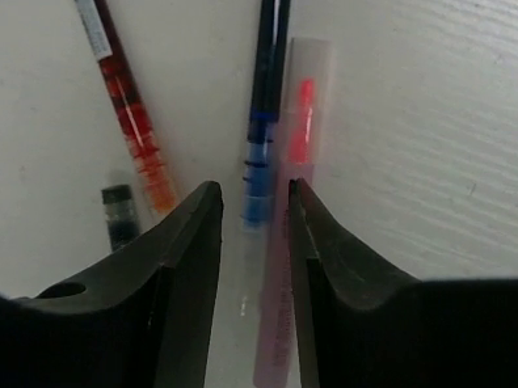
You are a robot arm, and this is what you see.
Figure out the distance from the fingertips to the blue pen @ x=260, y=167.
1.6 centimetres.
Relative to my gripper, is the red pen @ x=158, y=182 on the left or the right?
Left.
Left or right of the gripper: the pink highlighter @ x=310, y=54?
Right.
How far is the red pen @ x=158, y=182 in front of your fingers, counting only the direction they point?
1.5 centimetres.
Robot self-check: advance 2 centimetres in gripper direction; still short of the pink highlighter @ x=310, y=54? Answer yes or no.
Yes.
